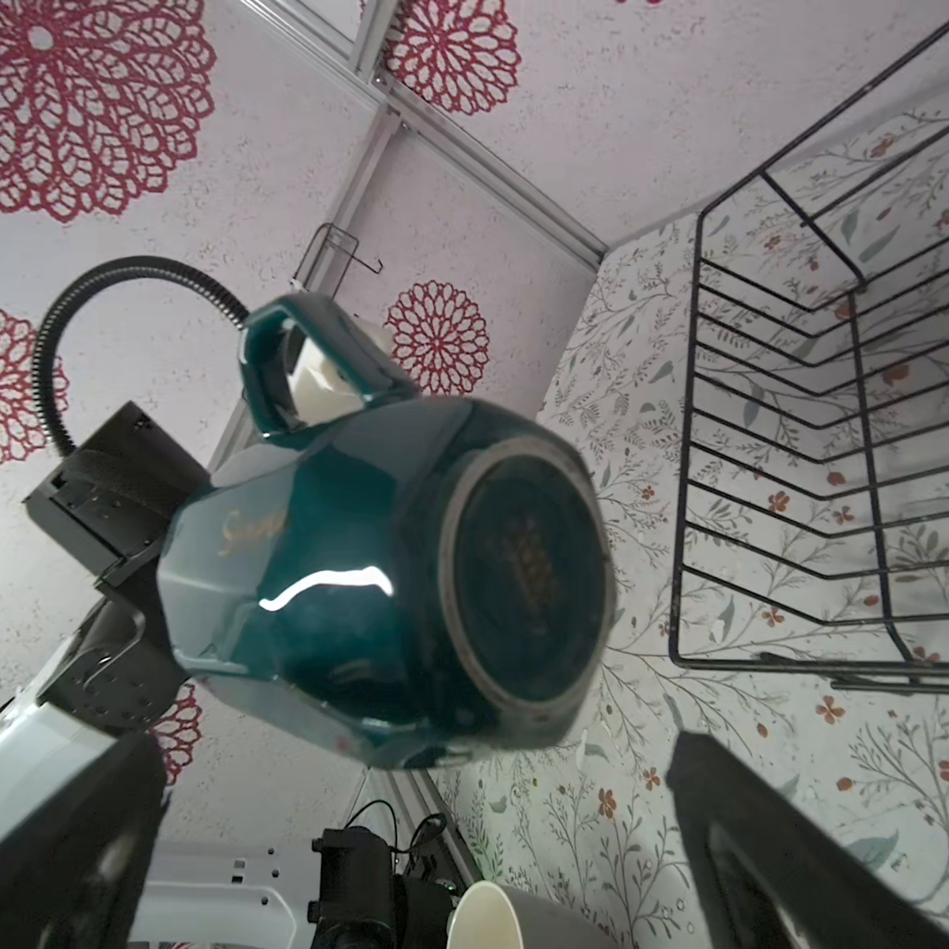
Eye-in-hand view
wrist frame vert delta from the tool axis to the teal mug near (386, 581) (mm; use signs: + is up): 32
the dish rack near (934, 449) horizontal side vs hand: right
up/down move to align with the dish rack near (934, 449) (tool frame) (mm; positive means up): -49
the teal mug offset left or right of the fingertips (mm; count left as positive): 4
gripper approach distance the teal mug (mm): 7
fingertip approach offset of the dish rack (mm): 219
